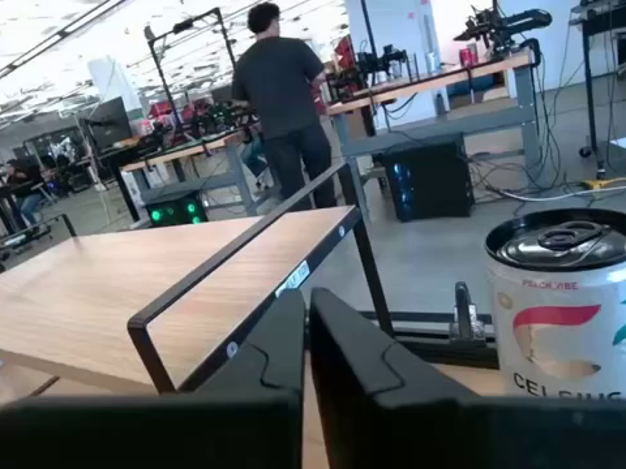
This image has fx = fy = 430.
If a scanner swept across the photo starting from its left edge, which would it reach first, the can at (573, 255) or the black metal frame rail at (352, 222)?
the black metal frame rail
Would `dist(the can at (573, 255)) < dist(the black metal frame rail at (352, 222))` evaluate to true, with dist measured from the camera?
yes
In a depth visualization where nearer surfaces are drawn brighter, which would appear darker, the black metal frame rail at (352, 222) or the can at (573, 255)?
the black metal frame rail
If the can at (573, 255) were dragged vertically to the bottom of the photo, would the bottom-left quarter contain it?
no
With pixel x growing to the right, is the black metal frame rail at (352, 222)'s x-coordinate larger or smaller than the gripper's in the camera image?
larger
